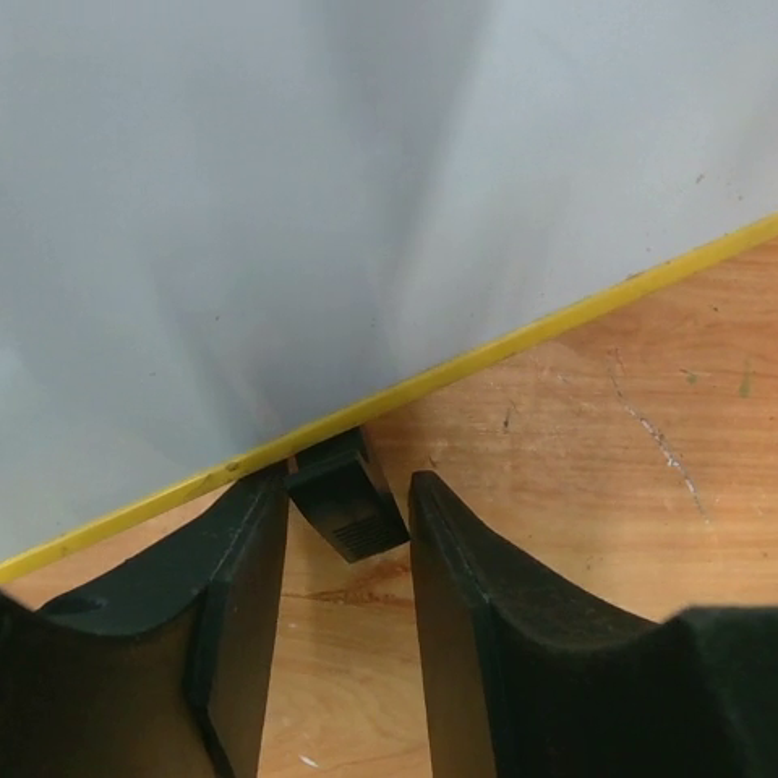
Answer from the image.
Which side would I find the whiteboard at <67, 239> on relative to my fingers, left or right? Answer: left
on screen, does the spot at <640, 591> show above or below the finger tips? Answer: In the camera image, the spot at <640, 591> is below the finger tips.
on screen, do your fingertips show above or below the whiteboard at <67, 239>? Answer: In the picture, the fingertips are below the whiteboard at <67, 239>.
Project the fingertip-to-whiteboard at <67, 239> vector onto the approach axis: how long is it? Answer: Estimated 0.037 m.
